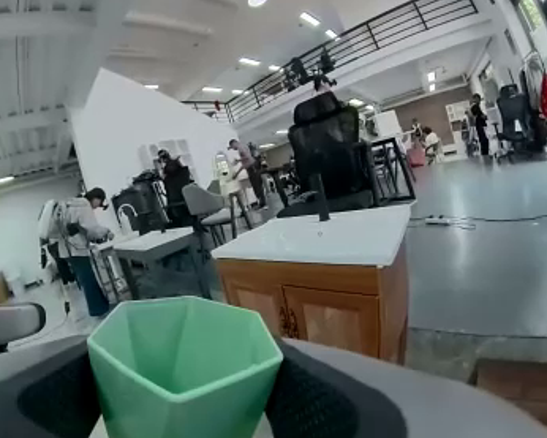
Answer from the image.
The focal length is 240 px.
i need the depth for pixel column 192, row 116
462.0 centimetres

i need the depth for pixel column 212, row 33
629.2 centimetres

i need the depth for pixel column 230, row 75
722.5 centimetres

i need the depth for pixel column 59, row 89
196.7 centimetres

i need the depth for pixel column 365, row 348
60.9 centimetres

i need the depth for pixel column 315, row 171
170.9 centimetres

